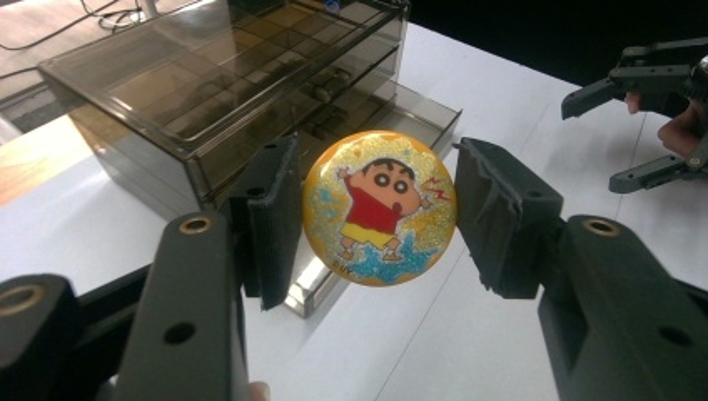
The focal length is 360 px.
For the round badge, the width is 40 mm.
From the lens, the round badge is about 94 mm away.
